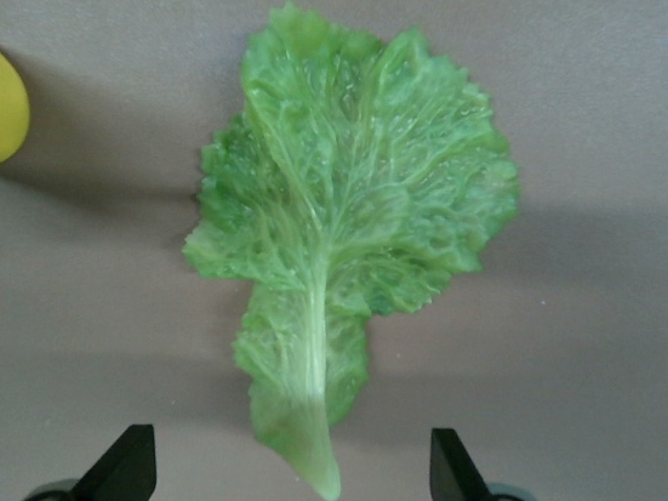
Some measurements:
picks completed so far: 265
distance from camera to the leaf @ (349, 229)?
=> Somewhere near 6.7in.
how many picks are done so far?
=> 265 picks
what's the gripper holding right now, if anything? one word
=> Nothing
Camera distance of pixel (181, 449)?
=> Somewhere near 8.5in.
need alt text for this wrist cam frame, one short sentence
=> A green lettuce leaf lies on a plain surface in front of two black gripper fingers.
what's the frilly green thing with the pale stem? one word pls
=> Lettuce
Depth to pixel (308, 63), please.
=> Looks like 6.4in.
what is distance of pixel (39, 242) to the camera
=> Close to 7.5in.
